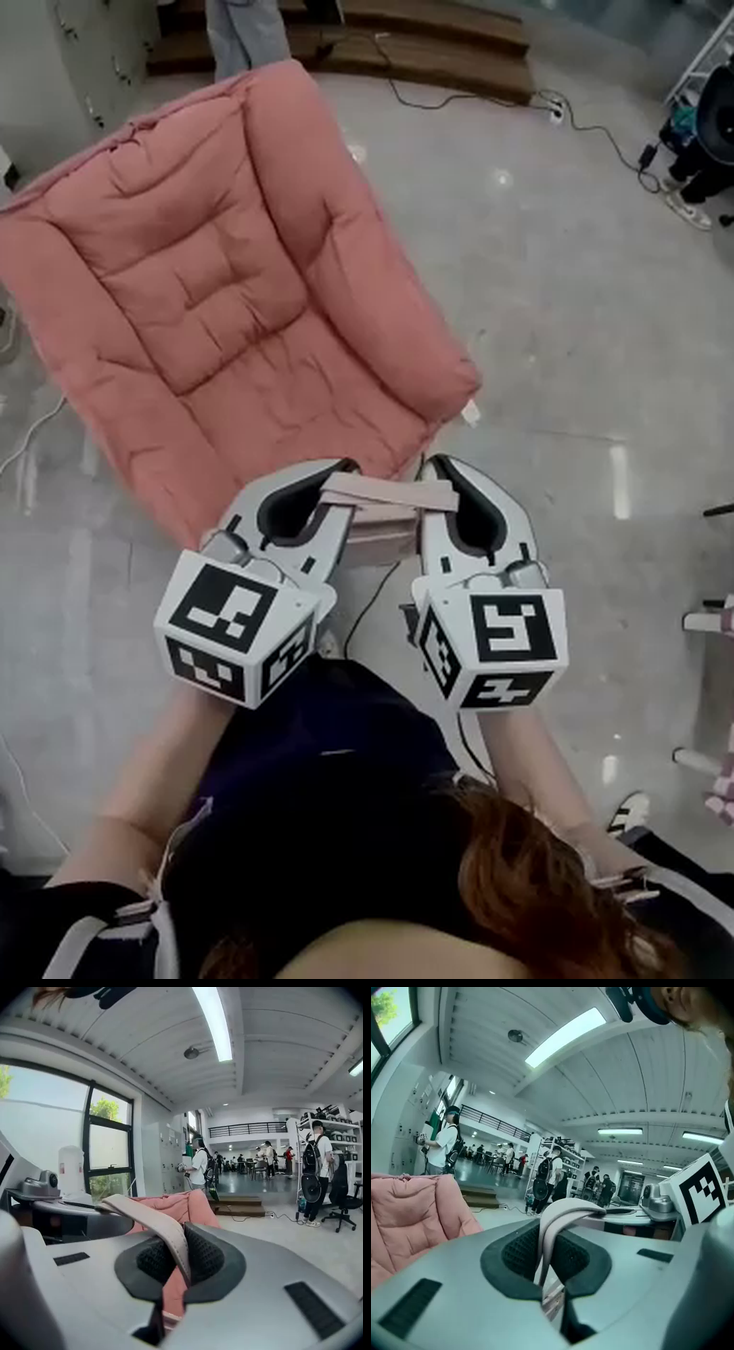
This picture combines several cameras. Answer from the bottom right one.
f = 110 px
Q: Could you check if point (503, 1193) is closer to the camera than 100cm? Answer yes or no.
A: No.
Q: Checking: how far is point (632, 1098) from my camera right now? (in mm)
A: Approx. 1767mm.
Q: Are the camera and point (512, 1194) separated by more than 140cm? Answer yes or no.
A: Yes.
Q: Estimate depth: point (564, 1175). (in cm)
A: Approx. 299cm.
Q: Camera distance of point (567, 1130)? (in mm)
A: Approx. 4039mm.
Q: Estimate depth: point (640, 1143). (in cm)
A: Approx. 350cm.
